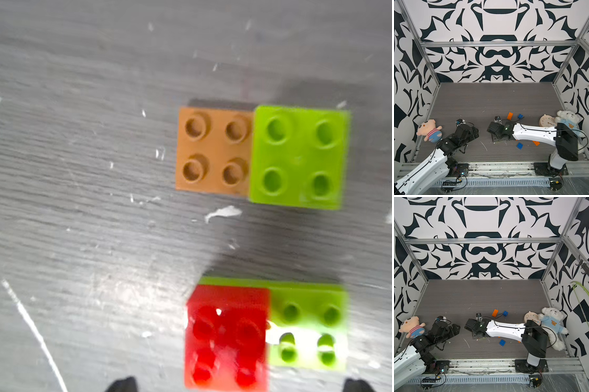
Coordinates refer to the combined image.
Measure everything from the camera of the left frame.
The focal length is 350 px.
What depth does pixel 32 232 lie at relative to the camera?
17.6cm

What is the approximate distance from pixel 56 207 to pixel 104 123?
42 mm

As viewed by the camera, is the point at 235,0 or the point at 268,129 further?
the point at 235,0

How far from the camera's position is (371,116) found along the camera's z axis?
0.438 ft

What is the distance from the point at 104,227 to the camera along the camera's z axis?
16.7 cm

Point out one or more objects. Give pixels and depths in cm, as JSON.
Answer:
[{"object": "lime green square studded brick", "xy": [300, 157], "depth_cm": 11.4}, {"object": "lime green oblong studded brick", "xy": [310, 332], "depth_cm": 13.7}, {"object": "tan square studded brick", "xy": [213, 150], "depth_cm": 14.1}, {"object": "red square studded plastic brick", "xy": [227, 340], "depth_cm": 13.0}]

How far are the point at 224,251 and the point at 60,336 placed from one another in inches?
3.44

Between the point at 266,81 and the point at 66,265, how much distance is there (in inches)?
4.65

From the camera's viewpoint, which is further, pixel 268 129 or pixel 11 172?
pixel 11 172

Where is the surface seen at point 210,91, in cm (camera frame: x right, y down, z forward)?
(0.7, -4.1, 14.9)

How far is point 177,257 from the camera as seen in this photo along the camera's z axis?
160 millimetres

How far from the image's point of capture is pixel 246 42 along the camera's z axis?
0.471 ft

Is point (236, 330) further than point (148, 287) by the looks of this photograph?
No

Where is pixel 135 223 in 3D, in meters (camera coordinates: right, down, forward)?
(-0.026, 0.011, 0.164)

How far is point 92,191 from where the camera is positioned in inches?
6.58

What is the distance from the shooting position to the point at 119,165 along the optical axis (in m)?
0.16

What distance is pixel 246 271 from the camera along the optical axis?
0.15m

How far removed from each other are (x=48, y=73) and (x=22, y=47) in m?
0.02
